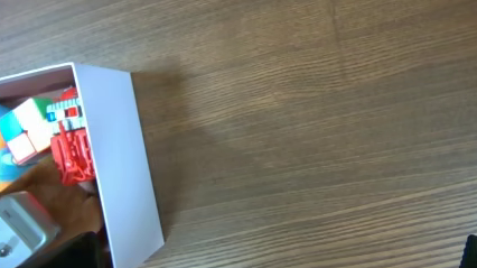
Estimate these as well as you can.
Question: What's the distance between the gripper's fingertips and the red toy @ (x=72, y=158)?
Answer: 30.0cm

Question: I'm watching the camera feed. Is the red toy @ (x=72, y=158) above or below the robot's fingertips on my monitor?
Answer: above

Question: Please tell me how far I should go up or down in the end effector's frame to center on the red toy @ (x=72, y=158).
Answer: down by 9.8cm

